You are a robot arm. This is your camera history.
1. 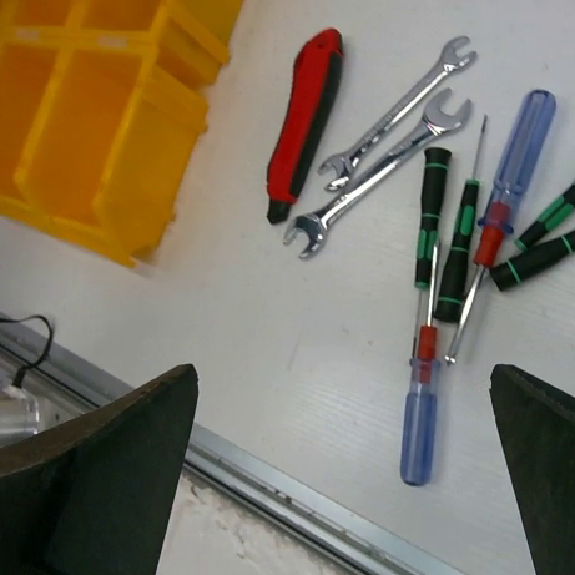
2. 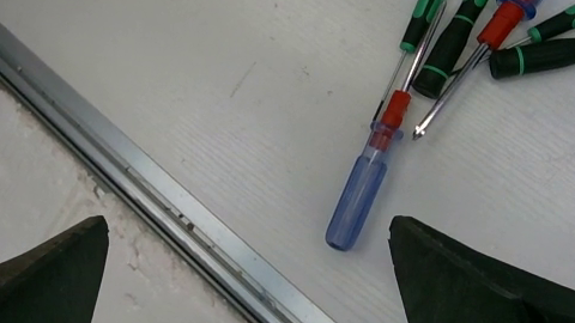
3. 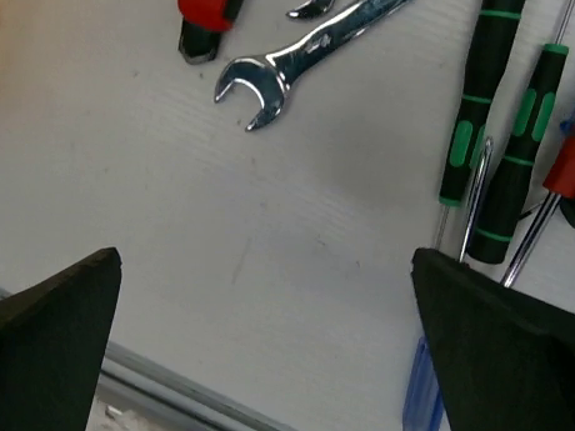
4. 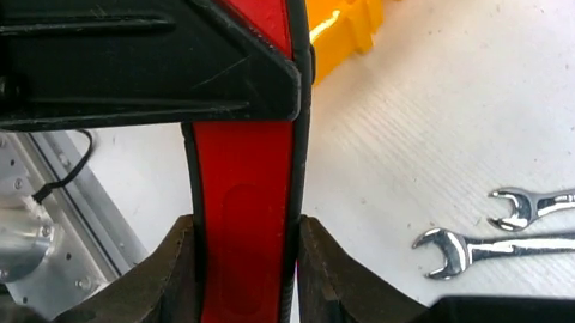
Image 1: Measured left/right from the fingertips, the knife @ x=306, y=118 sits 28 mm left.
